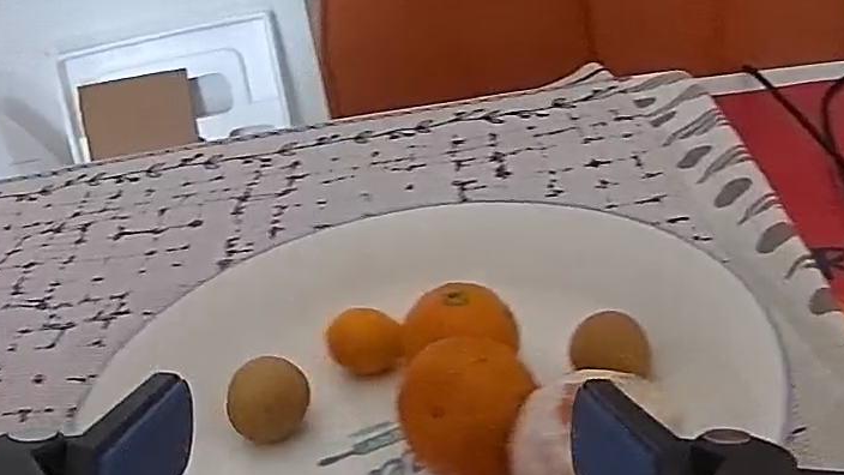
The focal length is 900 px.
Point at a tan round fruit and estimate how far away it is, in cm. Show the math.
Location: (267, 395)
Opposite edges: (268, 356), (268, 444)
Size in pixels = 444 - 356 = 88 px
Physical size ~ 2.8 cm
Distance from the camera = focal length * physical size / size in pixels = 900 * 2.8 / 88 = 28.6 cm
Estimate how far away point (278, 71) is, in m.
1.764
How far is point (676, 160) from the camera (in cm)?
40.6
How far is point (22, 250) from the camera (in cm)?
45.4
